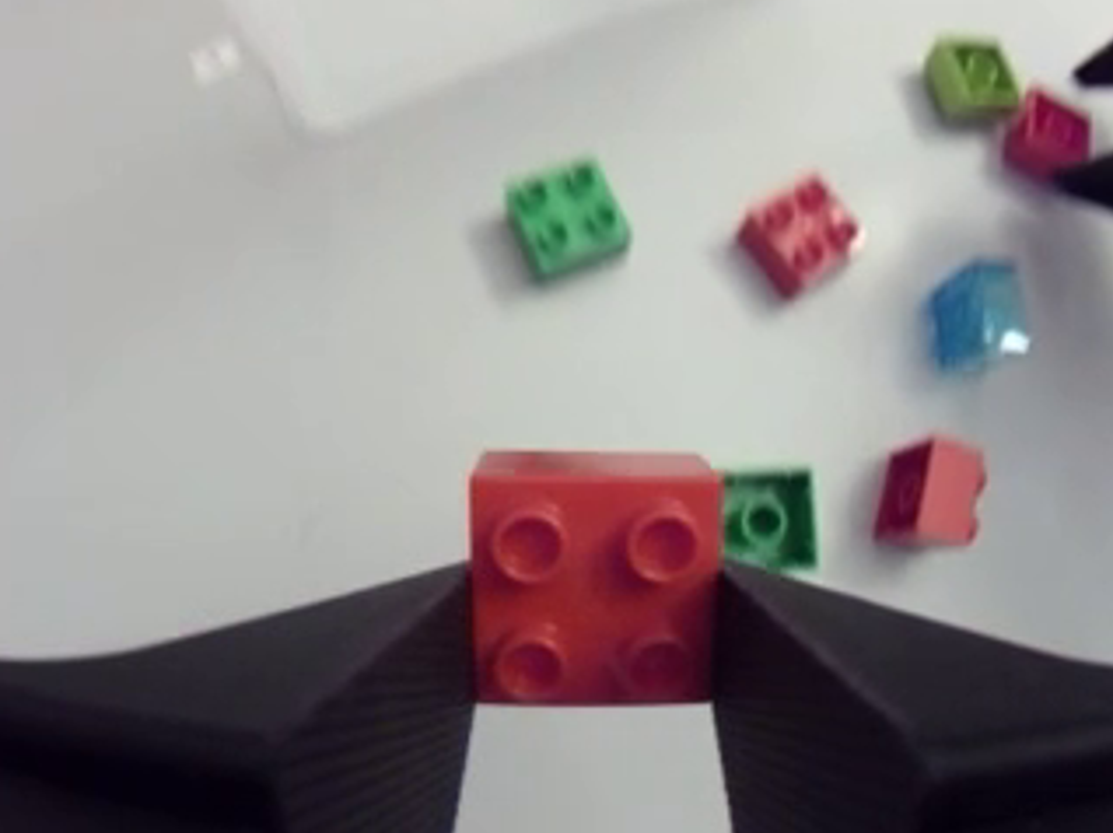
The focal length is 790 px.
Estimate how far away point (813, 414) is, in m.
0.26
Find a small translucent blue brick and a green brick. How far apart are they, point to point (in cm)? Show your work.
Small translucent blue brick: at (981, 323), depth ≈ 23.9 cm
Green brick: at (568, 218), depth ≈ 24.6 cm
Offset across the image ≈ 13.9 cm
Depth offset = 24.6 − 23.9 = 0.7 cm
Straight-line distance = √(offset across the image² + depth offset²) = √(13.9² + 0.7²) = 13.9 cm
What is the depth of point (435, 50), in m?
0.28
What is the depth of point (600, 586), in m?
0.10
